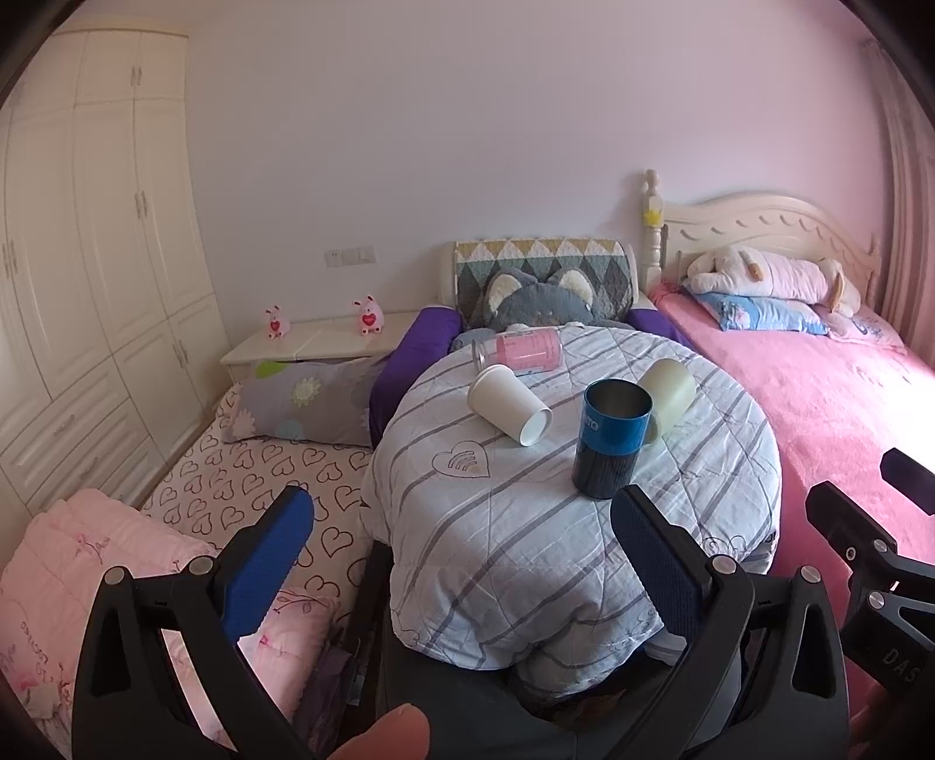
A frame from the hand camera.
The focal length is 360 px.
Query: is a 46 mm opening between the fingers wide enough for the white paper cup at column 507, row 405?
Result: Nope
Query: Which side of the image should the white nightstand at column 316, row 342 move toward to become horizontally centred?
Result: Right
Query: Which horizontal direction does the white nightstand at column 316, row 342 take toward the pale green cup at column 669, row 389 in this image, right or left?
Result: Right
